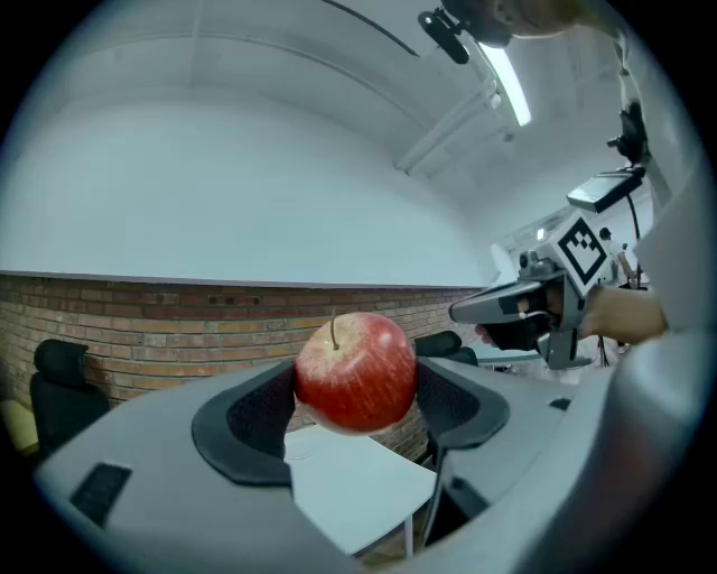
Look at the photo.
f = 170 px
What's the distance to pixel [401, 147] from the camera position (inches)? 64.4 in
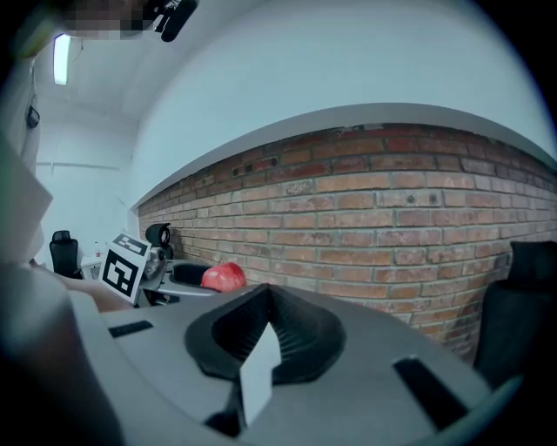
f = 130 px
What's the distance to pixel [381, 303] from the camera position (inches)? 12.6 in
